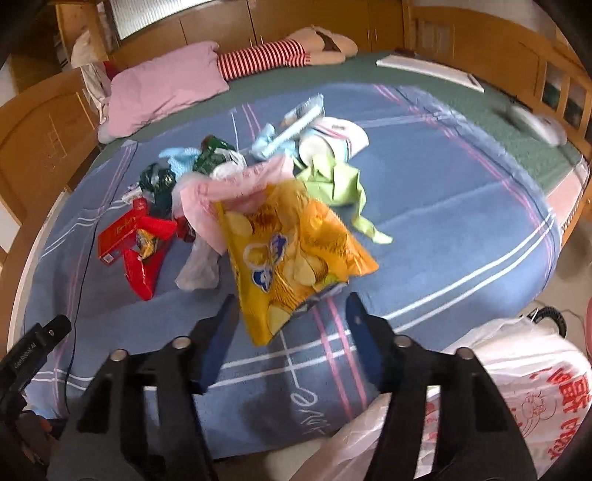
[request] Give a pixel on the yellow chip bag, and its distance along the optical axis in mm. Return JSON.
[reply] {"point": [291, 255], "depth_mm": 140}
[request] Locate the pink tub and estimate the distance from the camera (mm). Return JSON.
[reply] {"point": null, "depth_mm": null}
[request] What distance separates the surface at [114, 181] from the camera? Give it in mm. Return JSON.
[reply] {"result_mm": 392}
